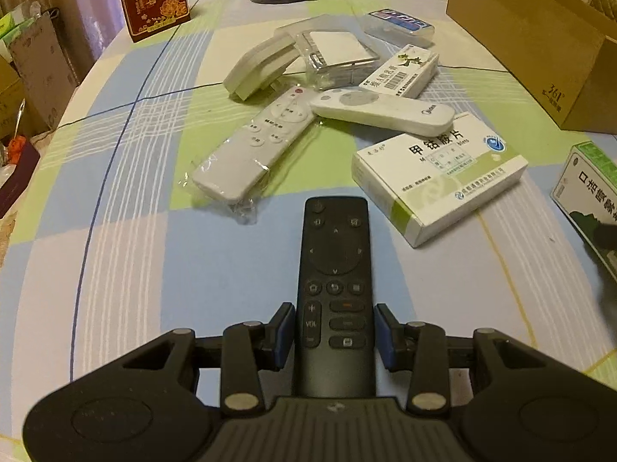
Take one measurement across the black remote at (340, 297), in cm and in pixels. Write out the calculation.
Real span ≈ 3.6 cm
Edges: (297, 297), (371, 297)
Span in the image = 371 - 297 = 74 px
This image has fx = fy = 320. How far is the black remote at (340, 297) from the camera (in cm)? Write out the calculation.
Depth = focal length · real span / span in the image = 320 · 3.6 / 74 = 15.6 cm
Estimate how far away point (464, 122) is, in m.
0.234
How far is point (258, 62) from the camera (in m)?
0.233
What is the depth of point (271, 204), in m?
0.212
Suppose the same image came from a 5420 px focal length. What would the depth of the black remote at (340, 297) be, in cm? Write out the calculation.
Depth = focal length · real span / span in the image = 5420 · 3.6 / 74 = 263.7 cm
